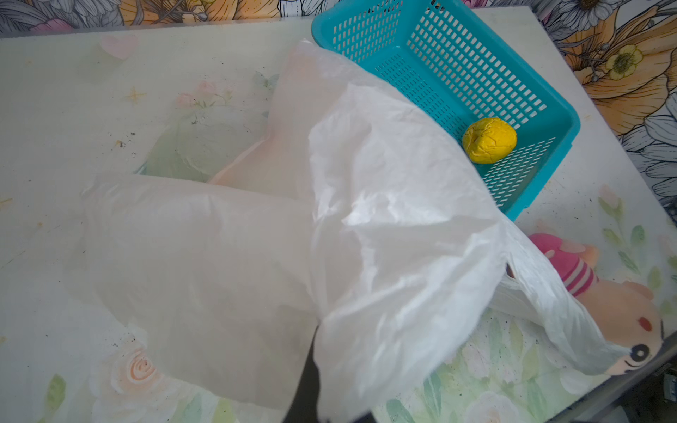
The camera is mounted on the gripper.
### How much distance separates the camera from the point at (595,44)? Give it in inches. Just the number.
23

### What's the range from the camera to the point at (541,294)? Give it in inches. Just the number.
7

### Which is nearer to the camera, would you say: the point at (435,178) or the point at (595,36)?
point at (435,178)

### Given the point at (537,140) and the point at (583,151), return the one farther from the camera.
point at (583,151)

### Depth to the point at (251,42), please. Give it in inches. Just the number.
17

